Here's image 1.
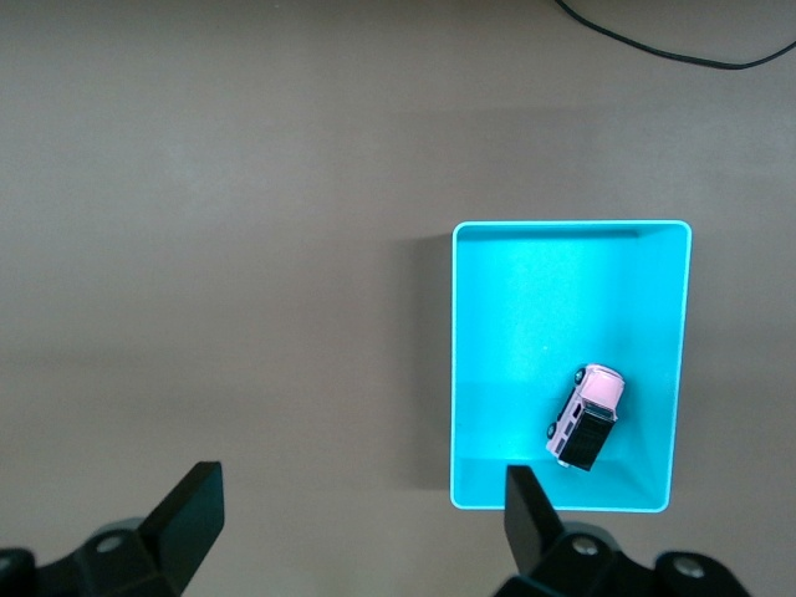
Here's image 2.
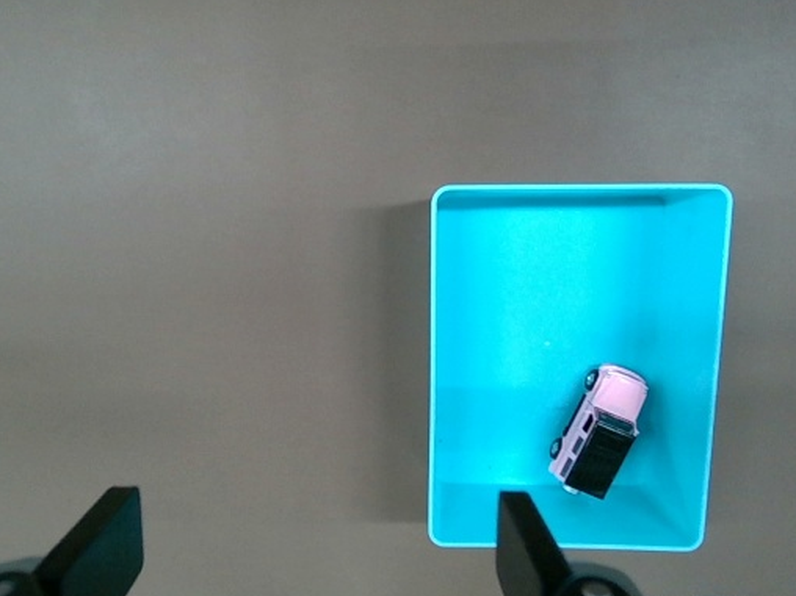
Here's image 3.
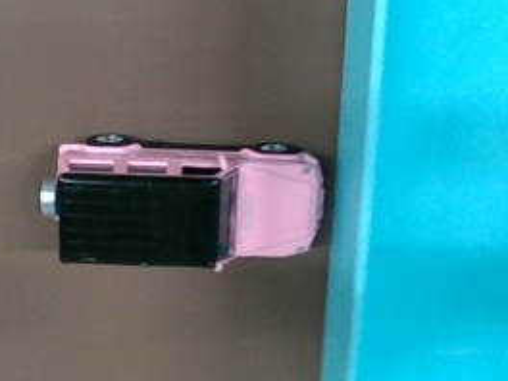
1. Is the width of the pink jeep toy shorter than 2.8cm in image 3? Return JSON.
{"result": false}
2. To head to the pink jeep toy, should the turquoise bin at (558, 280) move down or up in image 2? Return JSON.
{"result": "down"}
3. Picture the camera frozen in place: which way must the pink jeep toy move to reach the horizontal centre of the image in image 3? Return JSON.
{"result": "right"}
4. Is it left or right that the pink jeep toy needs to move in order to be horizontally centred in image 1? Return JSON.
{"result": "left"}
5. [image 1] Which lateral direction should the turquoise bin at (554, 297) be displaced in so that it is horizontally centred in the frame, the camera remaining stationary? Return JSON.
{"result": "left"}
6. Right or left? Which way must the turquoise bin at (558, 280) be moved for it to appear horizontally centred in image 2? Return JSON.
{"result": "left"}
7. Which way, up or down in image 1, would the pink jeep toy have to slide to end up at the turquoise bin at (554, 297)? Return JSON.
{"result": "up"}
